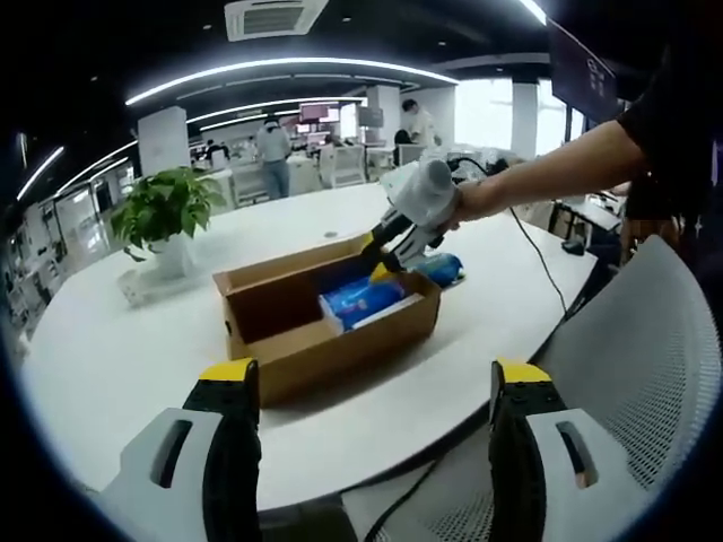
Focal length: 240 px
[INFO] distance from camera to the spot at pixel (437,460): 0.205 meters
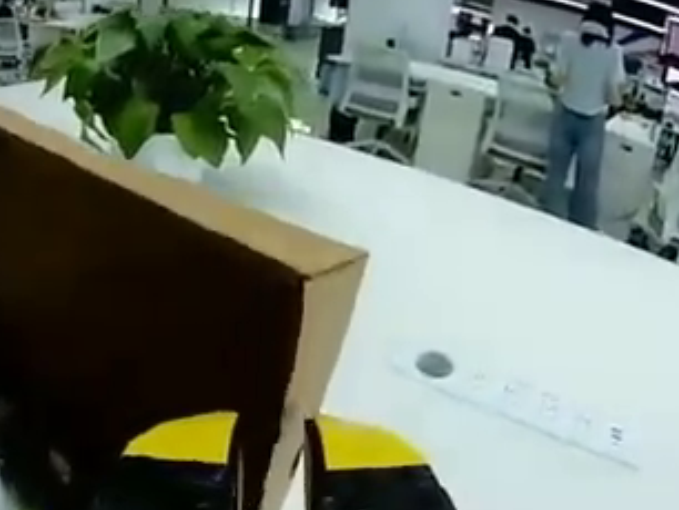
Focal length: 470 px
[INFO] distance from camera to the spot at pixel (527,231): 0.819 meters
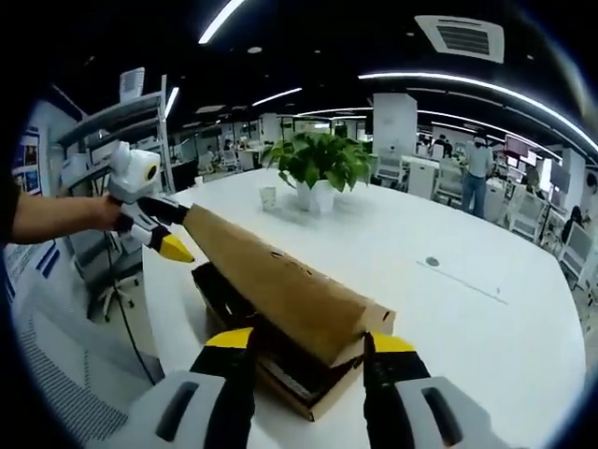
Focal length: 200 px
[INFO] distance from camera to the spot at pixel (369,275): 0.417 meters
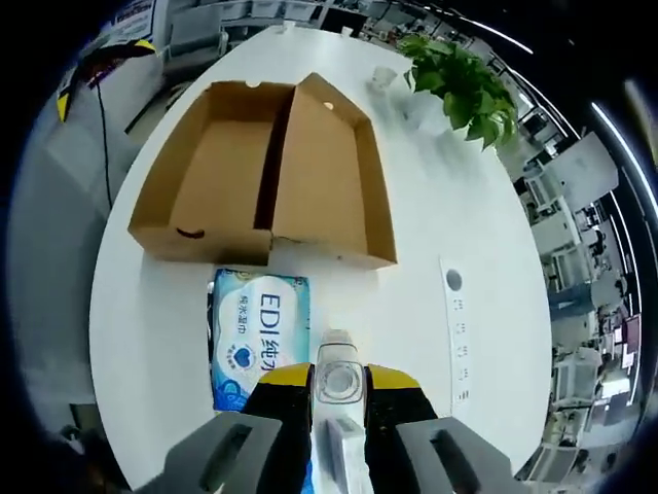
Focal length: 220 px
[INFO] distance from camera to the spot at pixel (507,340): 0.369 meters
